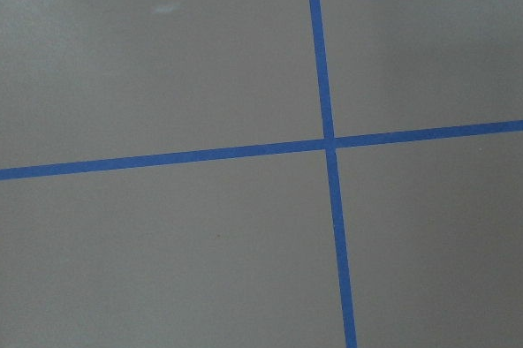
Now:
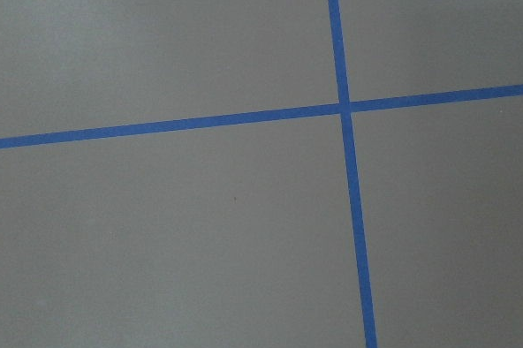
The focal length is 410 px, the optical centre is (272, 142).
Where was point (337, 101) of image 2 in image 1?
[321, 136]
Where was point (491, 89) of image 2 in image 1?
[470, 127]
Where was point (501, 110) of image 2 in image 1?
[479, 147]
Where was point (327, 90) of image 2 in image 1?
[312, 126]
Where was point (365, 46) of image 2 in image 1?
[349, 82]
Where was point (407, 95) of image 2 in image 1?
[390, 132]
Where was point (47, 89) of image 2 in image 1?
[16, 120]
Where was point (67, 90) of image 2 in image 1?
[39, 122]
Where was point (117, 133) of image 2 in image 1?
[94, 168]
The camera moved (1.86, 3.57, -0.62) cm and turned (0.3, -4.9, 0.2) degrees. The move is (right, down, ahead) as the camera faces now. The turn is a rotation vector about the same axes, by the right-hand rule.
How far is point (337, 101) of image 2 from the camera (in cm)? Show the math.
Match in image 1: (321, 136)
Lens distortion: small
With the camera's turn undone = (321, 136) rotated by (-0.3, 4.9, -0.2) degrees = (357, 138)
Shift in y = 138 - 101 = 37 px
Pixels from centre = 138 - 142 = -4 px
Depth = (focal length × move down - pixels from centre × move ahead) / shift = (410 × 3.57 - (-4) × (-0.62)) / 37 = (1463.7 - 2.48) / 37 = 1461.22 / 37 = 39.5 cm
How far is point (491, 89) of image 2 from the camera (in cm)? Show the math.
Match in image 1: (470, 127)
Lens distortion: small
With the camera's turn undone = (470, 127) rotated by (-0.3, 4.9, -0.2) degrees = (515, 128)
Shift in y = 128 - 89 = 39 px
Pixels from centre = 128 - 142 = -14 px
Depth = (focal length × move down - pixels from centre × move ahead) / shift = (410 × 3.57 - (-14) × (-0.62)) / 39 = (1463.7 - 8.68) / 39 = 1455.02 / 39 = 37.3 cm
